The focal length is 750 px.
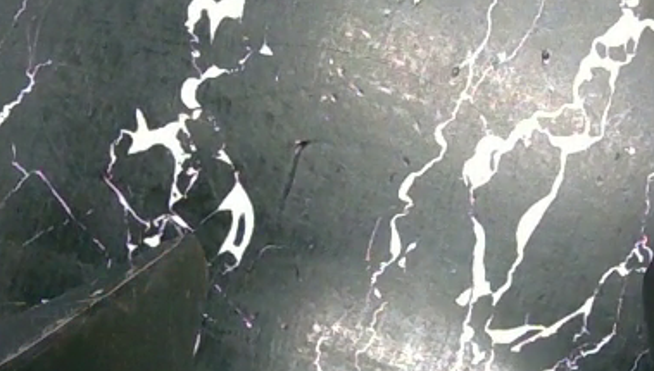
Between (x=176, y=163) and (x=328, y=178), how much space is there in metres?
0.051

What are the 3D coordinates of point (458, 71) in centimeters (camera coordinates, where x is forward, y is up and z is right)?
(26.1, 4.0, 4.7)

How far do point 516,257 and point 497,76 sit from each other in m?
0.066

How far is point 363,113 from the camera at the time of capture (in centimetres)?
26.0

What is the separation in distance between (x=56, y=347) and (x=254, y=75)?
16.8 centimetres

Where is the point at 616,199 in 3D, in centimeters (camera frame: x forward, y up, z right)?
(26.9, -0.5, 10.9)

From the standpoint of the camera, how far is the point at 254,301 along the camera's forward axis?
26.2 centimetres

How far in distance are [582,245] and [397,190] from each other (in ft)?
0.240

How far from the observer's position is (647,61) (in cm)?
26.5

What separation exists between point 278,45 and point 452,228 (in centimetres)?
8.8

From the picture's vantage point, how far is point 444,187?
264mm

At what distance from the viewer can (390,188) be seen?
0.263 m

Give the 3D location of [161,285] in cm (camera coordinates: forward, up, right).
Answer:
(13.3, -1.7, -2.8)

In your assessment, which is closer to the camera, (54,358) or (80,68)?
(54,358)

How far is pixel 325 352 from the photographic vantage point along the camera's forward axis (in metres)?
0.266

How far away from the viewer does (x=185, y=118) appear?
0.841 ft

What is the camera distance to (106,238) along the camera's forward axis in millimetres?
258

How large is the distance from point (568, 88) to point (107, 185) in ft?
0.536

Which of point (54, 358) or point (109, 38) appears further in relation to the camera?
point (109, 38)

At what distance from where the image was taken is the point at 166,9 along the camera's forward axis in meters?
0.253
